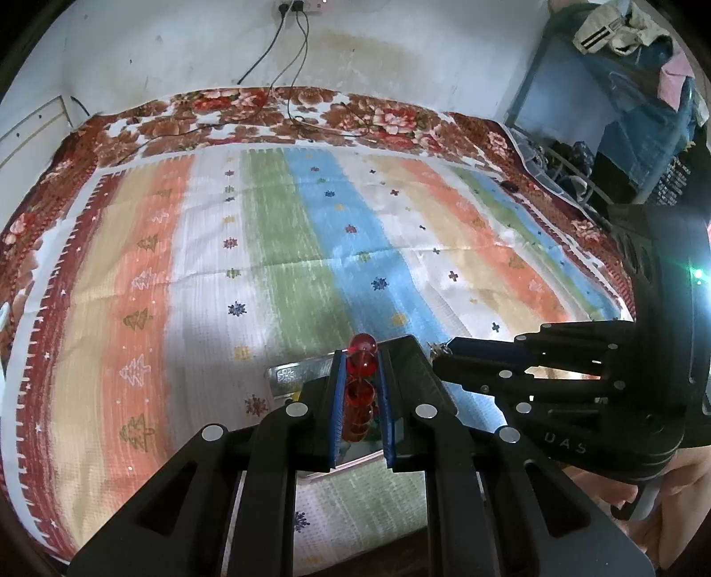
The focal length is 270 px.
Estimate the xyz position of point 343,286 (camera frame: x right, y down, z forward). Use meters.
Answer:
(-0.022, -0.009, 0.360)

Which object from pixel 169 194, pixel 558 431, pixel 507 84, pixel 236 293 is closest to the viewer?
pixel 558 431

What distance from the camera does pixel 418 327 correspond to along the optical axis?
13.39 inches

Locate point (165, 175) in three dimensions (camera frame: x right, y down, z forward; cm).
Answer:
(-40.9, -24.8, 42.9)

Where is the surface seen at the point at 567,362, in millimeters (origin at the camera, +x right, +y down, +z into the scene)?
(124, 41, 125)

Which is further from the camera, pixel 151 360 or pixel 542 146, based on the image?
pixel 542 146

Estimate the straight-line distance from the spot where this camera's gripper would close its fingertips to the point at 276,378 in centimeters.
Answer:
10.3

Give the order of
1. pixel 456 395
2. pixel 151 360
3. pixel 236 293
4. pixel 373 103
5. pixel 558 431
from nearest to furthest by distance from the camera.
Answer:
pixel 558 431 → pixel 151 360 → pixel 456 395 → pixel 236 293 → pixel 373 103

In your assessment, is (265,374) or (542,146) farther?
(542,146)

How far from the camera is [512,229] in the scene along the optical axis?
61.1 cm

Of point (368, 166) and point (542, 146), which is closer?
point (368, 166)

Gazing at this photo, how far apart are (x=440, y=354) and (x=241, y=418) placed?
188 mm

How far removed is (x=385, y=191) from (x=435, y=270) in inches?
9.05

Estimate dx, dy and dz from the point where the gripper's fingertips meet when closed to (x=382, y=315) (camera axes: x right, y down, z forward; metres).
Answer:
(0.028, -0.007, 0.212)

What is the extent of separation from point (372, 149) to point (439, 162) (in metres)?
0.239

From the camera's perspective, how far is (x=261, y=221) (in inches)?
15.88

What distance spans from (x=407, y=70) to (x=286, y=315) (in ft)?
3.755

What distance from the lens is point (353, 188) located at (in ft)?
1.745

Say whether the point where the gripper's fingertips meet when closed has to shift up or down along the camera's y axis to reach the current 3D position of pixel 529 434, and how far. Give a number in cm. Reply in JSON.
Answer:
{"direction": "down", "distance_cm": 2.2}

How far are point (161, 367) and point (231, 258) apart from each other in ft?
0.577

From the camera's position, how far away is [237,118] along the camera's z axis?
656 mm

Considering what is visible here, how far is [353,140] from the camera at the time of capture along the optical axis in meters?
0.733

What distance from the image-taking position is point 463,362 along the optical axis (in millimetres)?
142

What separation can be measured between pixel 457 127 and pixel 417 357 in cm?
113.7

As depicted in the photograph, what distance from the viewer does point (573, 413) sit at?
0.256 ft

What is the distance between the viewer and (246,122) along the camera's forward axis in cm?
65.6

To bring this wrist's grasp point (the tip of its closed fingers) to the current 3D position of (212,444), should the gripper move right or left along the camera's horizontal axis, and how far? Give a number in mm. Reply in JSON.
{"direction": "left", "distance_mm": 41}
